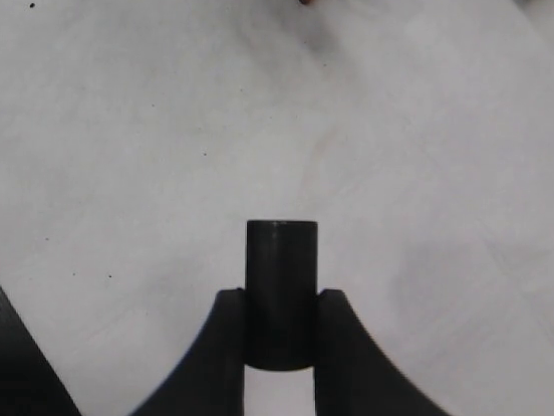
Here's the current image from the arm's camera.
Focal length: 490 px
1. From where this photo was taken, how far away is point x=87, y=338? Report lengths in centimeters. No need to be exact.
34 cm.
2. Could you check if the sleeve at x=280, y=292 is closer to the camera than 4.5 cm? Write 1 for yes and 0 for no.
0
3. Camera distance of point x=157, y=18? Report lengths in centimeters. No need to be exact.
36 cm.
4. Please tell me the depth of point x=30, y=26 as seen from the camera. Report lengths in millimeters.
348 mm.
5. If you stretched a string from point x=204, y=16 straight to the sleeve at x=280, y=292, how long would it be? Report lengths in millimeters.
304 mm.
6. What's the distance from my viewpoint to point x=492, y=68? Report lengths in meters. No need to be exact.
0.39 m.
